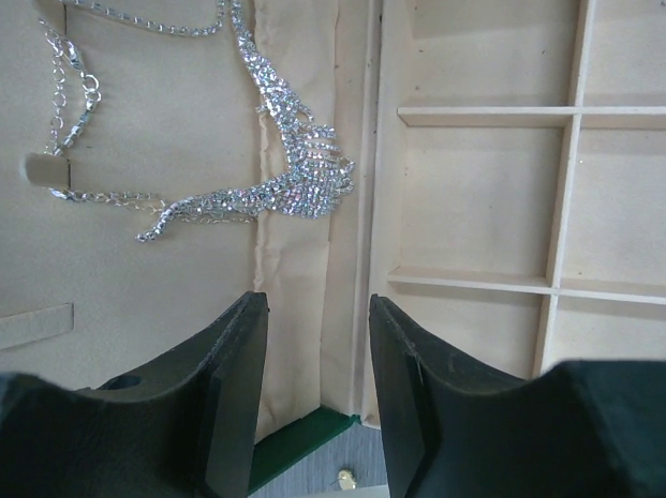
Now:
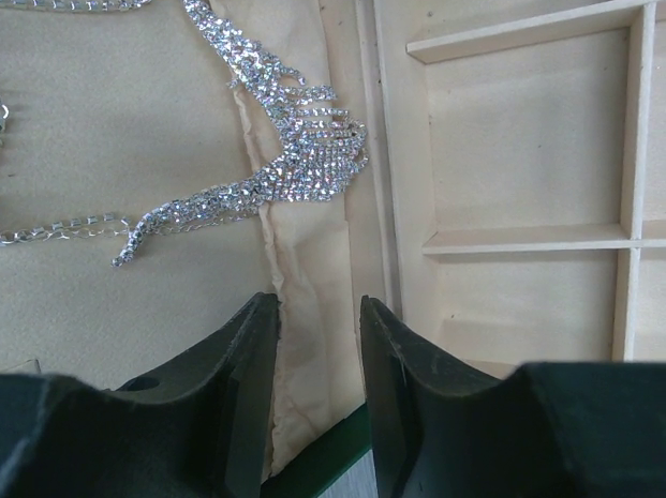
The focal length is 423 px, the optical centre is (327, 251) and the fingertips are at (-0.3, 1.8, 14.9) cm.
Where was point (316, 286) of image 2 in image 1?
[292, 293]
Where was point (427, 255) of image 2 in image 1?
[390, 282]
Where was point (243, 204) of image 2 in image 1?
[248, 206]
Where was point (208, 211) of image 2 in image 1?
[221, 208]
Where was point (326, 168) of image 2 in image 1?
[318, 192]
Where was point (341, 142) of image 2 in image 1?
[332, 173]
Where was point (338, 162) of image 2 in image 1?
[327, 188]
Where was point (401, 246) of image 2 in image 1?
[372, 270]
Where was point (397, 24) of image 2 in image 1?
[393, 90]
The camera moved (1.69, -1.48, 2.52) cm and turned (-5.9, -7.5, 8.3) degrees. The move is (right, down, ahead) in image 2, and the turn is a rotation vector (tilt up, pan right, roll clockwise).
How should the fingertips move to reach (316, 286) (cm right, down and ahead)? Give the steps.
Same point in image 1: (292, 293)
Lens distortion: small
Without the rotation = (292, 293) rotated by (5.9, 7.5, -8.3) degrees = (351, 250)
Disparity in y = 250 - 286 = -36 px
Pixels from centre = 250 - 251 = -1 px
Depth = (focal length · move down - pixels from centre · move ahead) / disparity = (423 · (-1.48) - (-1) · 2.52) / (-36) = (-626.04 - (-2.52)) / (-36) = -623.52 / (-36) = 17.3 cm
Right of the camera = (x - centre x) · depth / focal length = (316 - 327) · 17.3 / 423 = -0.4 cm
Down from the camera = (y - centre y) · depth / focal length = (286 - 251) · 17.3 / 423 = 1.4 cm
Offset = (right, down, depth) - fingertips = (-0.4, 1.4, 17.3) - (-0.3, 1.8, 14.9) = (-0.1, -0.4, 2.4) cm
Would the fingertips close on that exact spot? no
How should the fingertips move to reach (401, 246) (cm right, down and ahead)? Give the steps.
Same point in image 1: (372, 270)
Lens distortion: small
Without the rotation = (372, 270) rotated by (5.9, 7.5, -8.3) degrees = (428, 215)
Disparity in y = 215 - 246 = -31 px
Pixels from centre = 215 - 251 = -36 px
Depth = (focal length · move down - pixels from centre · move ahead) / disparity = (423 · (-1.48) - (-36) · 2.52) / (-31) = (-626.04 - (-90.72)) / (-31) = -535.32 / (-31) = 17.3 cm
Right of the camera = (x - centre x) · depth / focal length = (401 - 327) · 17.3 / 423 = 3.0 cm
Down from the camera = (y - centre y) · depth / focal length = (246 - 251) · 17.3 / 423 = -0.2 cm
Offset = (right, down, depth) - fingertips = (3.0, -0.2, 17.3) - (-0.3, 1.8, 14.9) = (3.3, -2.0, 2.4) cm
Would the fingertips close on that exact spot? no
